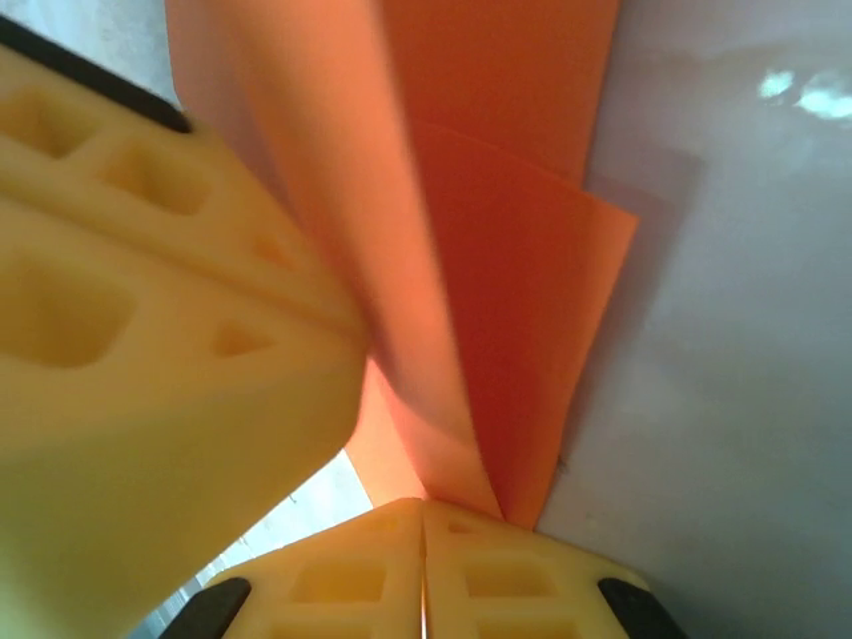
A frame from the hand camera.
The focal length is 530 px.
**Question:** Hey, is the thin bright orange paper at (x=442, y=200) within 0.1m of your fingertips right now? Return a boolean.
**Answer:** True

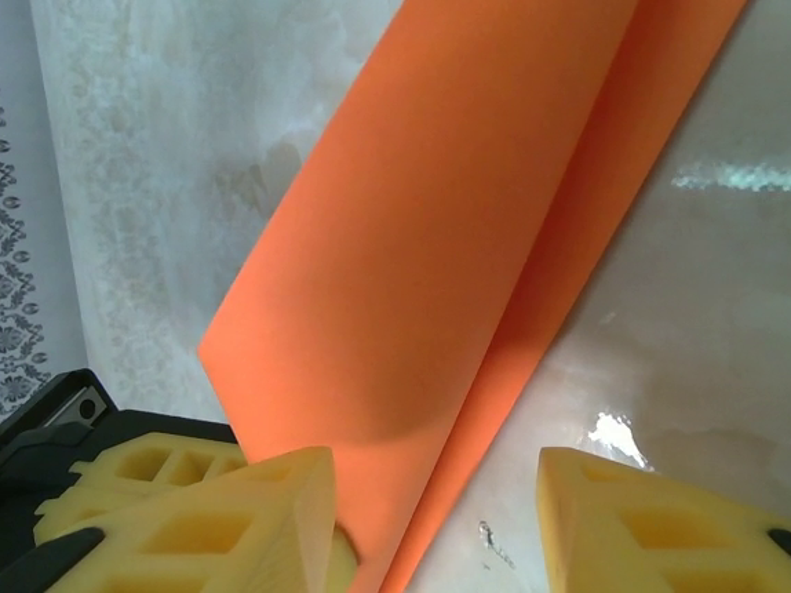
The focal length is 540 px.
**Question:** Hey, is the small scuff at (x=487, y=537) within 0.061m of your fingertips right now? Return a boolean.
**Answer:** True

